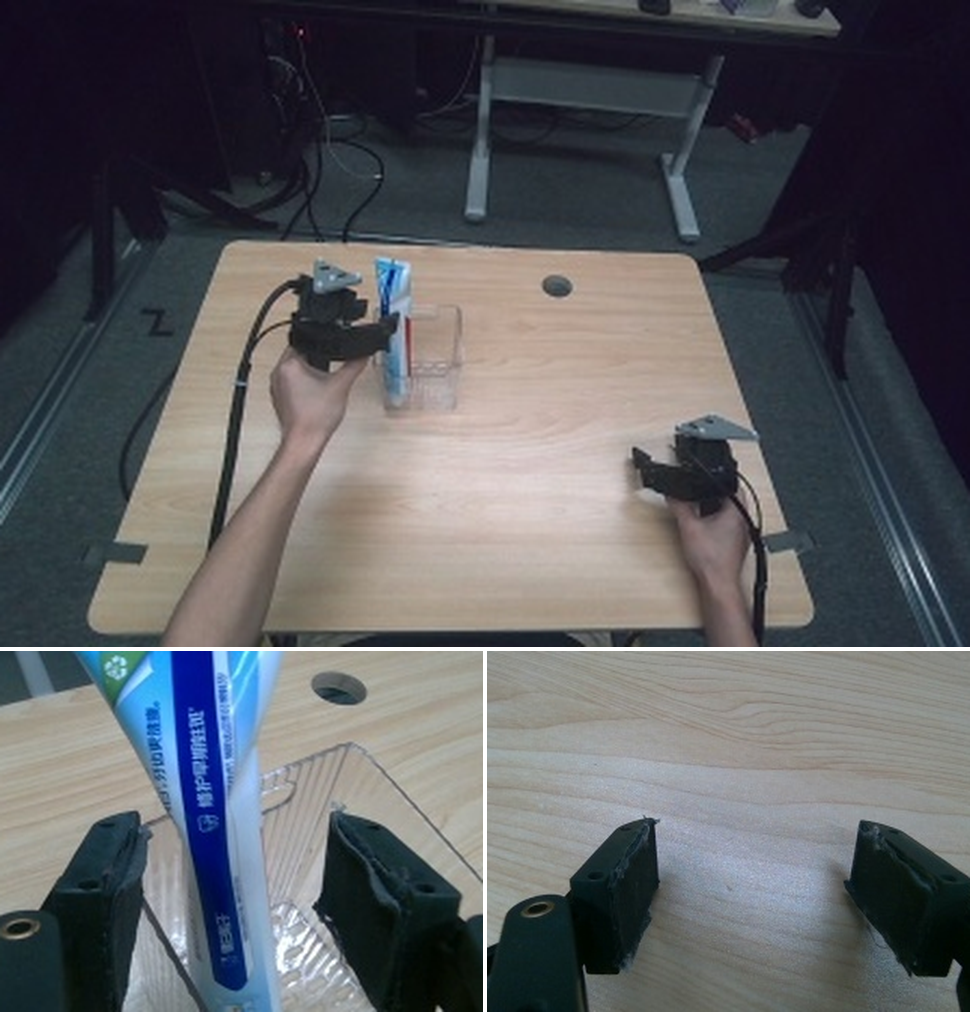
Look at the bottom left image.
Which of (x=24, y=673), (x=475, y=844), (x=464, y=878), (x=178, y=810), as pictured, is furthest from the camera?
(x=24, y=673)

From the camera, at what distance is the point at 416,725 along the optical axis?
40.3 centimetres

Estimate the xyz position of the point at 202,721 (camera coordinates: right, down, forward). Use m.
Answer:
(-0.010, -0.026, 0.112)

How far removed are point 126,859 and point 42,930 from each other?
23 mm

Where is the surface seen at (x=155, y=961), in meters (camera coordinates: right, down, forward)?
(-0.030, 0.045, 0.162)

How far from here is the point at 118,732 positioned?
34.9cm

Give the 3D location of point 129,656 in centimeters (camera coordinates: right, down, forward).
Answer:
(-2.8, -4.3, 11.2)

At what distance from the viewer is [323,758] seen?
0.19 metres

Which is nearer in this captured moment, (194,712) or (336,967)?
(194,712)

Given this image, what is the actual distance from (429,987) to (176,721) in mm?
77

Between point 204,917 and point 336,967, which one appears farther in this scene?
point 336,967

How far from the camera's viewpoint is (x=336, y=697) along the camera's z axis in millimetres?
413

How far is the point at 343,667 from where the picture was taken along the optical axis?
1.457 ft

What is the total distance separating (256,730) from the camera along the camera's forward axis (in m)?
0.12

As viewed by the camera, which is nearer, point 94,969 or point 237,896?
point 94,969

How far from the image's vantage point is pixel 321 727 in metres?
0.39

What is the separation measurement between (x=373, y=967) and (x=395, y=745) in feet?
1.07

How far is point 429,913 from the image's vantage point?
76 millimetres

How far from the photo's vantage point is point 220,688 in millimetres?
110

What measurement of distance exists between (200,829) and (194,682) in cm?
3.5

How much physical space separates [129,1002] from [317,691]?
303 millimetres

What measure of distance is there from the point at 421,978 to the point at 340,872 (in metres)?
0.03

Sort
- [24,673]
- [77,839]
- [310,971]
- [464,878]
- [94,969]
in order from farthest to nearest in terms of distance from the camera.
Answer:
[24,673] > [77,839] > [310,971] > [464,878] > [94,969]
